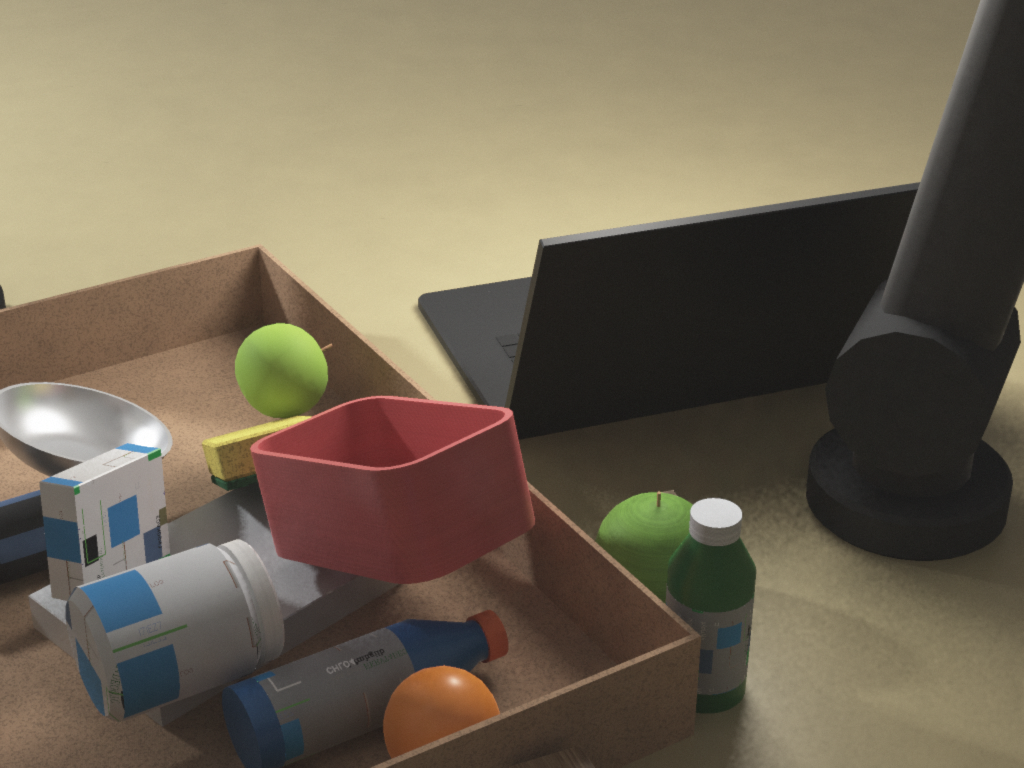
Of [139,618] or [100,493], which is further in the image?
[100,493]

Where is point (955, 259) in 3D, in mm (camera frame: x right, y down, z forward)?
(280, -79, 1099)

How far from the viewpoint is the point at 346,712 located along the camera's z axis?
1.000 metres

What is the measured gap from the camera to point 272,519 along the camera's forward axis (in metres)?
1.099

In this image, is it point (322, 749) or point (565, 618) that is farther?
point (565, 618)

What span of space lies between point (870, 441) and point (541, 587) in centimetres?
24.1

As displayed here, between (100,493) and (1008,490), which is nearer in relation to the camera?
(100,493)

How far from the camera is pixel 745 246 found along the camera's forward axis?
3.989 feet

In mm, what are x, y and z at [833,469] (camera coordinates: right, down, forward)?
(226, 60, 1225)

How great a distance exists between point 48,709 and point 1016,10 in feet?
2.327

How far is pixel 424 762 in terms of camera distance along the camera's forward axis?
92.4 cm

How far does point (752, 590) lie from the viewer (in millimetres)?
1027

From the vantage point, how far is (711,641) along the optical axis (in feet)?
3.376

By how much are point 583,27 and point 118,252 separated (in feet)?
2.503

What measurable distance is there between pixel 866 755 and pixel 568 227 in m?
0.733

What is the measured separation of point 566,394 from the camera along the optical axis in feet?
4.245

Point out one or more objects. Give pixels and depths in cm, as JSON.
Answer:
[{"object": "bottle", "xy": [715, 600], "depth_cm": 101.3}]

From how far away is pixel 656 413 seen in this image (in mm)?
1351
